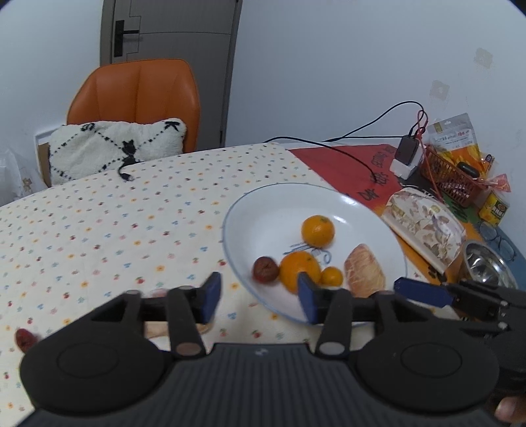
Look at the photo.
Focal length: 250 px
1. The orange citrus seen at [295, 263] needs to end up where the dark red fruit seen at [265, 270] is; how far left/right, up/down and forward/back should it go by the camera's axes?
(A) 2.7 centimeters to the right / 0.6 centimeters down / 0.1 centimeters back
(B) 2.7 centimeters to the left / 0.6 centimeters down / 0.1 centimeters back
B
2. Compared with 5 centimeters, is the dark red fruit seen at [265, 270] narrower?
(A) No
(B) Yes
B
